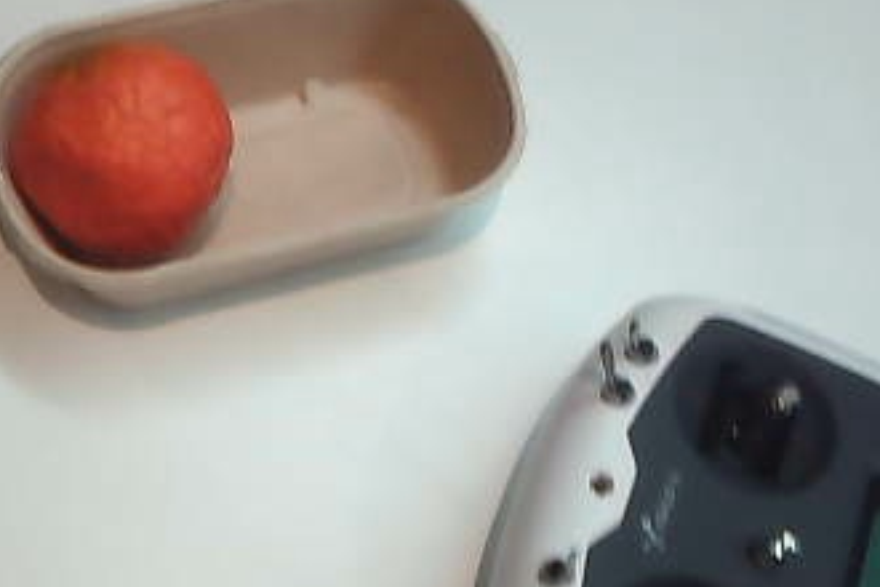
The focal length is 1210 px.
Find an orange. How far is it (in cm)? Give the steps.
Pixel: (124, 134)
Edges: (62, 238), (183, 56)
Apparent span = sqrt((183 - 62)^2 + (238 - 56)^2) = 219 px
Physical span ≈ 7.4 cm
Depth = focal length * physical span / apparent span = 1210 * 7.4 / 219 = 40.9 cm
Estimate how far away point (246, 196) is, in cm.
46.8
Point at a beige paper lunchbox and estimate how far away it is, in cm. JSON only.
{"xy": [366, 86], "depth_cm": 48.9}
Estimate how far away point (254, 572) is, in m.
0.412
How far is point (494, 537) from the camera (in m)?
0.420
